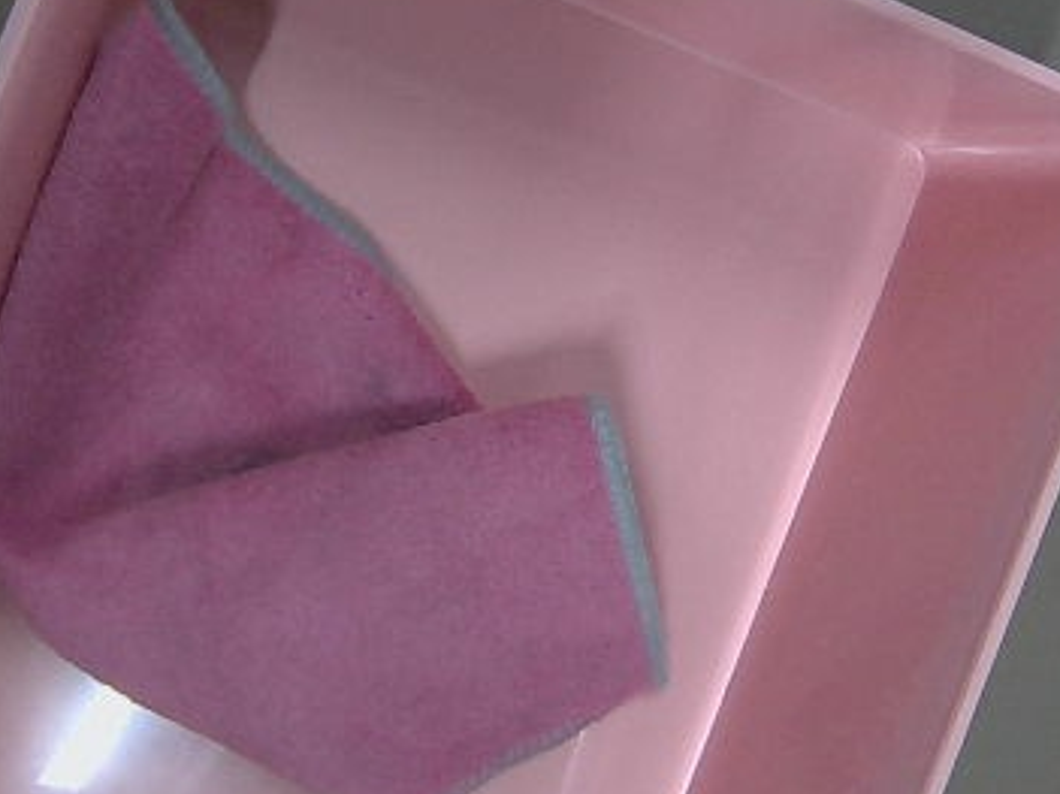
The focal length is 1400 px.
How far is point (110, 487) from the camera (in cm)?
36.3
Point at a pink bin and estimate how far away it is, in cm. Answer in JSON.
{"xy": [671, 170], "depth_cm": 39.6}
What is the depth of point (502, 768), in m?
0.386
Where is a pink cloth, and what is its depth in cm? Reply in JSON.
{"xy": [249, 499], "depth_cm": 35.6}
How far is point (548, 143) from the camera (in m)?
0.391
